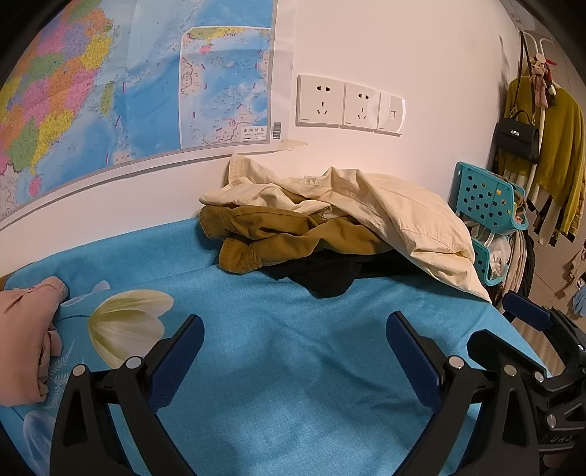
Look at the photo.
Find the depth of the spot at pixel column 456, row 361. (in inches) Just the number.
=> 2.4
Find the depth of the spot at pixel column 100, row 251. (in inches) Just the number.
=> 11.4
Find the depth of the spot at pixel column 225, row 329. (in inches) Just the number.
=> 9.3
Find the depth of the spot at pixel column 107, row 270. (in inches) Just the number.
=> 11.5
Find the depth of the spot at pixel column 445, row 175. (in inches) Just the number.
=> 25.3
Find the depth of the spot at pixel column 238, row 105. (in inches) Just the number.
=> 12.2
